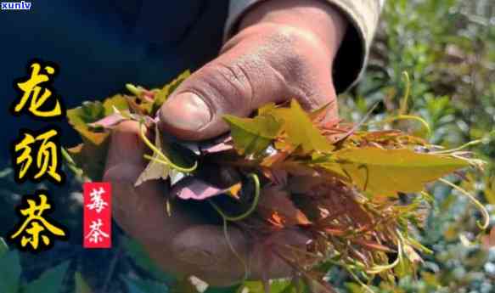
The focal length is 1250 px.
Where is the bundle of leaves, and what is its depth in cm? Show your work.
Pixel: (289, 182)
Edges: (71, 124), (486, 226)
Apparent size = √((486 − 71)² + (226 − 124)²) = 427 px
Physical size ≈ 18.6 cm
Distance from the camera = focal length × physical size / apparent size = 1250 × 18.6 / 427 = 54.4 cm
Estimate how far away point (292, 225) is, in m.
0.549
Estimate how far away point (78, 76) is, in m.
0.751
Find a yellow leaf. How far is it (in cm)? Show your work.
Pixel: (394, 169)
Edges: (341, 167), (467, 166)
Apparent size = √((467 − 341)² + (167 − 166)²) = 126 px
Physical size ≈ 5.2 cm
Distance from the camera = focal length × physical size / apparent size = 1250 × 5.2 / 126 = 51.6 cm
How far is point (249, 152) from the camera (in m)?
0.535
